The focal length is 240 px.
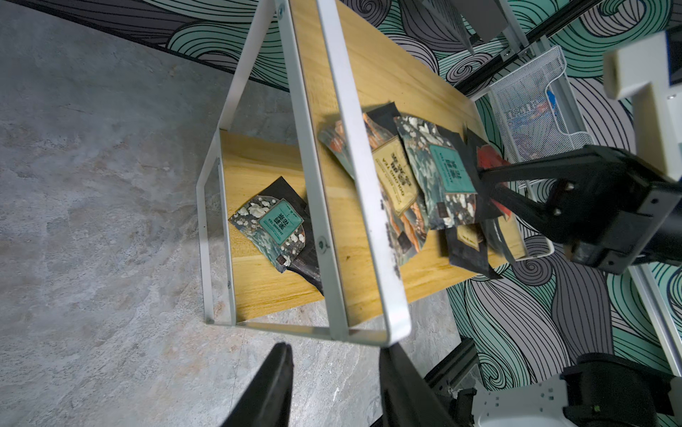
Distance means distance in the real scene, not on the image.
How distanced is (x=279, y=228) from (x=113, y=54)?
0.391 metres

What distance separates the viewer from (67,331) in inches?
10.60

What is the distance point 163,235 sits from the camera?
34.8 centimetres

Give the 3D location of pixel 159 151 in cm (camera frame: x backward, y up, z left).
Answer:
(-37.5, 9.8, 27.8)

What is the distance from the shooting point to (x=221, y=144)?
0.880 ft

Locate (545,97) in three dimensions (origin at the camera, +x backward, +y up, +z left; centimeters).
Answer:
(-58.2, 27.4, -51.0)

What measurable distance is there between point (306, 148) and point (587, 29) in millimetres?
836

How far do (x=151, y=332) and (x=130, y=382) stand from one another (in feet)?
0.173

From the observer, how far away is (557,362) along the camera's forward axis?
24.96 inches

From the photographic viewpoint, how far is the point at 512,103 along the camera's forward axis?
61.9 centimetres

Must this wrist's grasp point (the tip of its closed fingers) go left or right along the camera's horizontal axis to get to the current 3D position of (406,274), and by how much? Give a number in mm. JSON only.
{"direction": "right", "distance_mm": 39}

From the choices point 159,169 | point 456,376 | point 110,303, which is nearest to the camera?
point 110,303

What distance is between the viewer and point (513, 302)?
0.702 metres

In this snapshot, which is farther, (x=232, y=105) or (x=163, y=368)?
(x=163, y=368)

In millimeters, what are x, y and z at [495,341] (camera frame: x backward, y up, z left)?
(-740, -358, -492)

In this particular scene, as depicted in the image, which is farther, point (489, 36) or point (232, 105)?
point (489, 36)

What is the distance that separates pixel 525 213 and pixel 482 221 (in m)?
0.054

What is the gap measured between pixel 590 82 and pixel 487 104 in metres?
0.216

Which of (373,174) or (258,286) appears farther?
(258,286)

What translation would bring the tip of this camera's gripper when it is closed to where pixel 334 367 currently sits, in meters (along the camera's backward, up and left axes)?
(-0.358, -0.214, 0.004)

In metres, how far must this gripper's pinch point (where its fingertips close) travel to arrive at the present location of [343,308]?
0.016

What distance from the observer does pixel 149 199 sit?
1.145 ft

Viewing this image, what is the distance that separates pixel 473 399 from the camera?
471 millimetres

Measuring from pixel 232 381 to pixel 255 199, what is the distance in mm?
262

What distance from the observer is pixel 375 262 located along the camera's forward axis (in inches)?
3.40

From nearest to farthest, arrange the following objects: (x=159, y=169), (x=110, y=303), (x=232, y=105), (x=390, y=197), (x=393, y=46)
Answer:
(x=390, y=197) < (x=393, y=46) < (x=232, y=105) < (x=110, y=303) < (x=159, y=169)

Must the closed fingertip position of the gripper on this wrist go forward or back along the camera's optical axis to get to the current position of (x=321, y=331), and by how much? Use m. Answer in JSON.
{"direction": "forward", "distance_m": 0.022}
